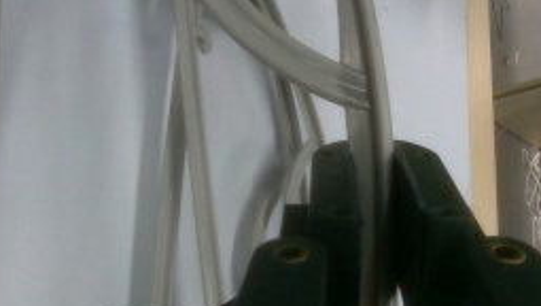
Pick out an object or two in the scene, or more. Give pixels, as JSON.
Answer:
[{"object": "grey hanger", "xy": [368, 54]}]

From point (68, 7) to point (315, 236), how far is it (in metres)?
0.21

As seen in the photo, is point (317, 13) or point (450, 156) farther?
point (450, 156)

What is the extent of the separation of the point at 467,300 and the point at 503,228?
6.580 ft

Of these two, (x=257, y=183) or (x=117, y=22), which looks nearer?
(x=117, y=22)

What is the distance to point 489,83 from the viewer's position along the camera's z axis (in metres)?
0.54

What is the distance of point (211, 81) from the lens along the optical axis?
282mm

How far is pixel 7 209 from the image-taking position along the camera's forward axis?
212mm

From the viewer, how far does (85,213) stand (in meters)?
0.23

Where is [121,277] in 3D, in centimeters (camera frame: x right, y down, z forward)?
(-7.2, 6.1, 23.5)

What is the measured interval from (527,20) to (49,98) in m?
2.19

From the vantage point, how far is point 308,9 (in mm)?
341

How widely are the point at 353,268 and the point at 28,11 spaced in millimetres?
215

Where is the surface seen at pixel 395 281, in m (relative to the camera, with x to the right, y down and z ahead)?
(0.025, 0.025, 0.089)

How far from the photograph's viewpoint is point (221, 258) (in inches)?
10.52

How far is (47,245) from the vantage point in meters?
0.22

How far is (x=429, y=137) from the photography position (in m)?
0.42
